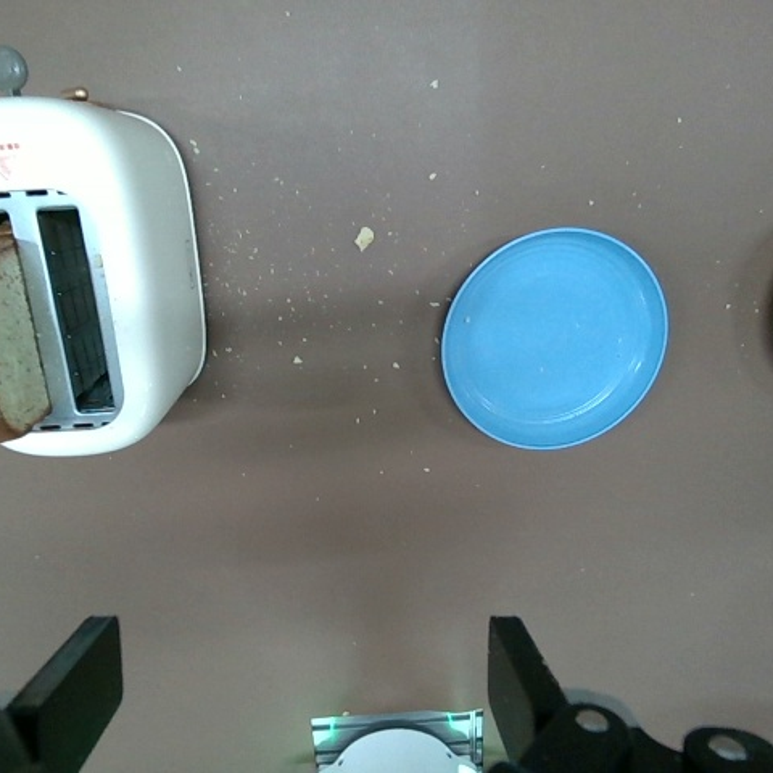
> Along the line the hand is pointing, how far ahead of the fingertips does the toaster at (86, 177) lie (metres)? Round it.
0.21 meters
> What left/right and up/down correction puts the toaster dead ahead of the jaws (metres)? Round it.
Left by 0.14 meters; up by 0.17 meters
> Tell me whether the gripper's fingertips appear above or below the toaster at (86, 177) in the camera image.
Below
